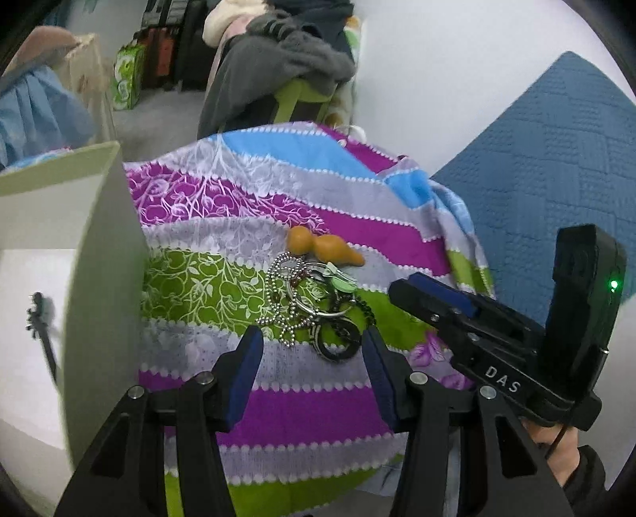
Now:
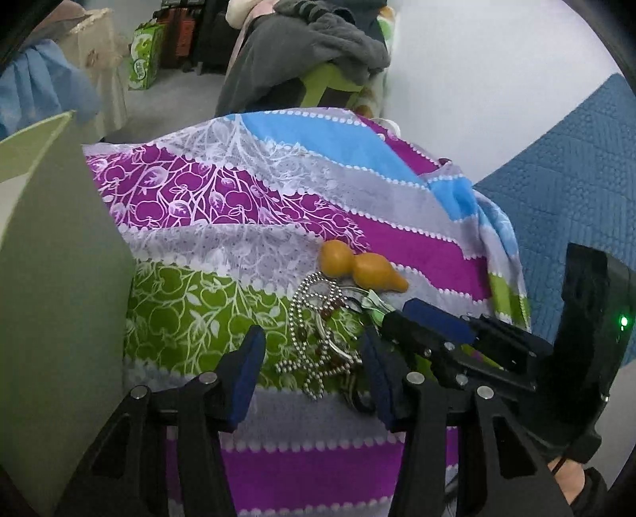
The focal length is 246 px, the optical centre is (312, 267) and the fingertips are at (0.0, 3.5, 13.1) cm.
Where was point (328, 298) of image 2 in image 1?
[295, 270]
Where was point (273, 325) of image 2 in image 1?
[253, 291]
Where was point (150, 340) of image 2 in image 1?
[162, 303]
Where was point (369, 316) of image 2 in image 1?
[330, 283]
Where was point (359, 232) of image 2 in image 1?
[320, 220]
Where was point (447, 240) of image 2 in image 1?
[404, 224]
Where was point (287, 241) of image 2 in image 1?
[261, 229]
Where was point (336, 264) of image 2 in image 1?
[299, 243]
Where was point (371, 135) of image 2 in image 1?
[332, 142]
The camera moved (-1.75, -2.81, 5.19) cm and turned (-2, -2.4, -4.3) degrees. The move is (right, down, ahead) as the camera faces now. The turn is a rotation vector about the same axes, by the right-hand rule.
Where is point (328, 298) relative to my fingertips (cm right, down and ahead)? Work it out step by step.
In image 1: (295, 270)
Lens distortion: small
With the camera's turn undone = (295, 270) rotated by (2, 2.4, 4.3) degrees = (305, 261)
Parallax in y = 261 - 298 = -37 px
Pixels from centre = 261 - 267 = -6 px
Depth = (focal length * move down - pixels from centre * move ahead) / parallax = (246 * (-2.81) - (-6) * 5.19) / (-37) = (-691.26 - (-31.14)) / (-37) = -660.12 / (-37) = 17.8 cm
Right of the camera = (x - centre x) * depth / focal length = (328 - 312) * 17.8 / 246 = 1.2 cm
Down from the camera = (y - centre y) * depth / focal length = (298 - 267) * 17.8 / 246 = 2.2 cm
Offset = (right, down, depth) - fingertips = (1.2, 2.2, 17.8) - (0.0, 3.5, 13.1) = (1.2, -1.3, 4.7) cm
Between the fingers? no
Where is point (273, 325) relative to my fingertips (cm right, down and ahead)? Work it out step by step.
In image 1: (253, 291)
Lens distortion: small
With the camera's turn undone = (253, 291) rotated by (2, 2.4, 4.3) degrees = (263, 278)
Parallax in y = 278 - 325 = -47 px
Pixels from centre = 278 - 267 = 11 px
Depth = (focal length * move down - pixels from centre * move ahead) / parallax = (246 * (-2.81) - 11 * 5.19) / (-47) = (-691.26 - 57.09) / (-47) = -748.35 / (-47) = 15.9 cm
Right of the camera ≈ -2.6 cm
Down from the camera ≈ 3.9 cm
Offset = (right, down, depth) - fingertips = (-2.6, 3.9, 15.9) - (0.0, 3.5, 13.1) = (-2.6, 0.4, 2.8) cm
Between the fingers? no
